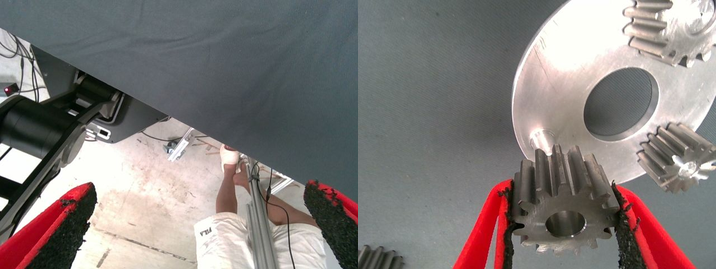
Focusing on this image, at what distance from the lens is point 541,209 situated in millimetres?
78

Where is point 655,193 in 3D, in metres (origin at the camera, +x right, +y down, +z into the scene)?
(0.112, 0.054, 0.210)

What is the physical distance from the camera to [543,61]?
0.118 meters

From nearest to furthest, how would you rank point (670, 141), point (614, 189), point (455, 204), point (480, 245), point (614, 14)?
point (480, 245) < point (614, 189) < point (614, 14) < point (670, 141) < point (455, 204)

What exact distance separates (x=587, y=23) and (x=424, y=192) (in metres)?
0.154

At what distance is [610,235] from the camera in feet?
0.284

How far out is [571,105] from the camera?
0.441ft

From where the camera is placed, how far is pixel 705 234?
278mm

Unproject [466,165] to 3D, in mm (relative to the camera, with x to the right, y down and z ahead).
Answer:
(-52, 19, 151)

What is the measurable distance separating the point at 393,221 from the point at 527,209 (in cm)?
14.6

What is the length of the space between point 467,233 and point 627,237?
0.155 meters

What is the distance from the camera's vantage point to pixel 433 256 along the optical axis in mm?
195

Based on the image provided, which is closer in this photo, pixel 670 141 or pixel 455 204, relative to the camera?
pixel 670 141

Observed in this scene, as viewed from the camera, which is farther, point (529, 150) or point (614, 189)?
point (529, 150)

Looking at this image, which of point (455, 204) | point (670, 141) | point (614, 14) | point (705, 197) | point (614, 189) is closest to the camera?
point (614, 189)

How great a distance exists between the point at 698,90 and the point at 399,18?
0.180 meters

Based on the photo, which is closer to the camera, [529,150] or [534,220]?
[534,220]

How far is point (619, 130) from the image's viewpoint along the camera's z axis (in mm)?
160

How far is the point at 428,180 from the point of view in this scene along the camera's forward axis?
0.501 ft

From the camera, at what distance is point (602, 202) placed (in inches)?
3.07

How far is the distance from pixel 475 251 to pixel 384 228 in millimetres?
153

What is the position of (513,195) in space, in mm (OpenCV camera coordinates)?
(-11, 23, 86)

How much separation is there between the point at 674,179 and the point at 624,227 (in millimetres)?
91
